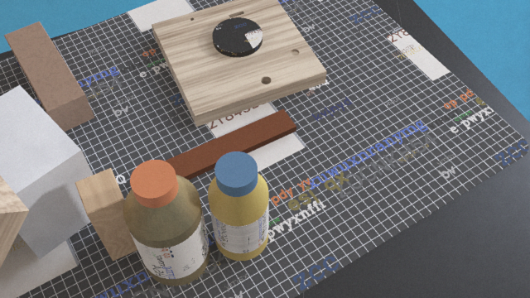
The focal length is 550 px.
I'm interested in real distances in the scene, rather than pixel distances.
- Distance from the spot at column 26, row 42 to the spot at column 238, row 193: 313 millimetres
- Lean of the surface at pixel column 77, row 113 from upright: 0°
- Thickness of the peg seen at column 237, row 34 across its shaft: 53 millimetres
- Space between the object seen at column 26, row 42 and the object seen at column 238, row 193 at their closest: 174 millimetres
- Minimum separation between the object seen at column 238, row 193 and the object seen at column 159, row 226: 6 millimetres
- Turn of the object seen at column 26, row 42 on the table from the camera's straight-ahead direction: 33°
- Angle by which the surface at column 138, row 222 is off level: 59°
